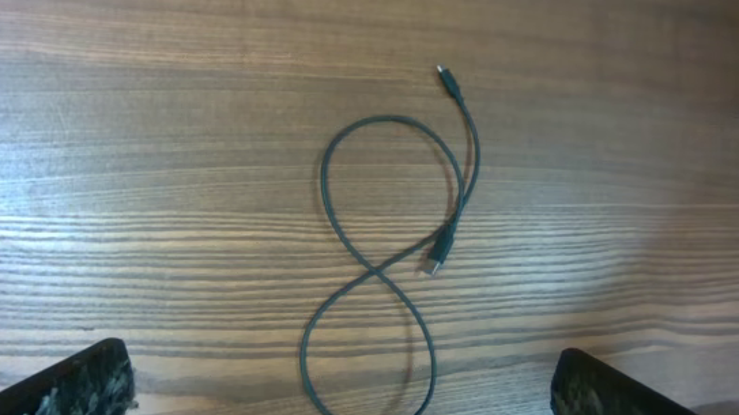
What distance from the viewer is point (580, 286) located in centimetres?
43.6

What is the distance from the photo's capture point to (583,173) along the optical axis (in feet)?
1.494

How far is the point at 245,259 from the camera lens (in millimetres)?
350

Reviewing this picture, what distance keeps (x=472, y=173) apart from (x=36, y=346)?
377 millimetres

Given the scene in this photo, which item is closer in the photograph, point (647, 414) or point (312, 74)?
point (647, 414)

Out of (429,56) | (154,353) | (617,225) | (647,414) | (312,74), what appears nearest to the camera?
(647,414)

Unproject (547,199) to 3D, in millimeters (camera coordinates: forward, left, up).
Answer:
(439, -173, 8)

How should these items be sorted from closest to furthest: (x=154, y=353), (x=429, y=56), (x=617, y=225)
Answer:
1. (x=154, y=353)
2. (x=429, y=56)
3. (x=617, y=225)

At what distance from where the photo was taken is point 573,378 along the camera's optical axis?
9.0 cm

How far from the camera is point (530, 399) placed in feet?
1.330

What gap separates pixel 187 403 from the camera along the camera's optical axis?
1.062ft

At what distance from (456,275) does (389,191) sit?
0.317 feet

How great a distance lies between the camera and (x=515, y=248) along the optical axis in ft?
1.383

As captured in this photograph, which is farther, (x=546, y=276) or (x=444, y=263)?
(x=546, y=276)

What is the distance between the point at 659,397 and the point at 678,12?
60.4 cm

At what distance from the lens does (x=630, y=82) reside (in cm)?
49.0

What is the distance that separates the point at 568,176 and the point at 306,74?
275mm

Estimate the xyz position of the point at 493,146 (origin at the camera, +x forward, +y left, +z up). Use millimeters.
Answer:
(429, -118, 59)

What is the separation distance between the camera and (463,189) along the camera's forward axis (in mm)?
413

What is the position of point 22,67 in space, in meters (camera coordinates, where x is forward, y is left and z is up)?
(0.321, 0.264, 0.107)

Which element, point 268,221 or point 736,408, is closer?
point 268,221

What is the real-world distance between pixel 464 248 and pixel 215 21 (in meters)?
0.294

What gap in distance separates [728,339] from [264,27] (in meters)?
0.565
